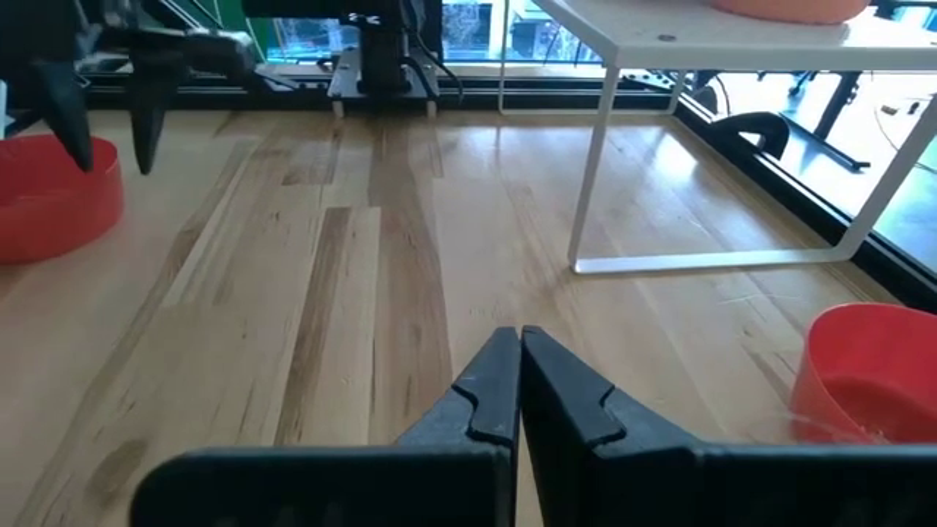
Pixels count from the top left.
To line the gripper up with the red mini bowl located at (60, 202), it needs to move 11 inches left.
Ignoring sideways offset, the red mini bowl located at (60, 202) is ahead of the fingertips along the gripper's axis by 8 inches.
